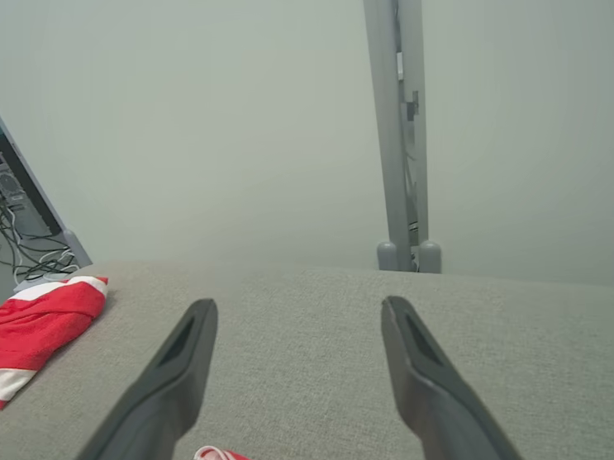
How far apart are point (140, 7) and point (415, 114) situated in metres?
0.491

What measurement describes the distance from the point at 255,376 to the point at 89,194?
2.878ft

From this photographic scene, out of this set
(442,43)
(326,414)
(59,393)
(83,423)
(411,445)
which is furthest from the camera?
(442,43)

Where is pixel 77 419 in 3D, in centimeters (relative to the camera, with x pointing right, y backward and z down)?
(-21.4, -35.3, 17.6)

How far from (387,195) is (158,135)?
47.6 cm

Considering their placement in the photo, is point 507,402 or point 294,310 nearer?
point 507,402

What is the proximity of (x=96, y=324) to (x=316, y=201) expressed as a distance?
434mm

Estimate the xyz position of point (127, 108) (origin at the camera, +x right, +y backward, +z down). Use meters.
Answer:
(-0.362, -0.837, -0.243)

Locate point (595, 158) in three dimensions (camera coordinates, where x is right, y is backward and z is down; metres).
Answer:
(0.387, -0.565, -0.096)

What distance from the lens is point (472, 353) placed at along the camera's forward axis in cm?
33.9

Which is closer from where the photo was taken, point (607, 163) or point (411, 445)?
point (411, 445)

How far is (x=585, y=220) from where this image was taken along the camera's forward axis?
1.998 feet

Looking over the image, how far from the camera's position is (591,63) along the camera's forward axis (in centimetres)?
51.7

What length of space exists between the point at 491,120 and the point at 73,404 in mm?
622

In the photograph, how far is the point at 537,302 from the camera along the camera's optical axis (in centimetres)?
39.0

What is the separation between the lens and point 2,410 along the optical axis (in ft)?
1.268

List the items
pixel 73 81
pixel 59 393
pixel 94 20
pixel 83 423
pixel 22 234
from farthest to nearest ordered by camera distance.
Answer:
pixel 22 234 > pixel 73 81 > pixel 94 20 > pixel 59 393 > pixel 83 423

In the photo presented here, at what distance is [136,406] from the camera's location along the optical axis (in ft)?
0.228

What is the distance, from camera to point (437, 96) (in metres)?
0.610

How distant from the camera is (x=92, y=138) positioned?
924mm

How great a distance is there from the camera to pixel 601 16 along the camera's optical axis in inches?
19.36

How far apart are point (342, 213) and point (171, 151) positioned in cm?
37.8

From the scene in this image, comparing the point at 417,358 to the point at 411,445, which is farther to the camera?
the point at 411,445
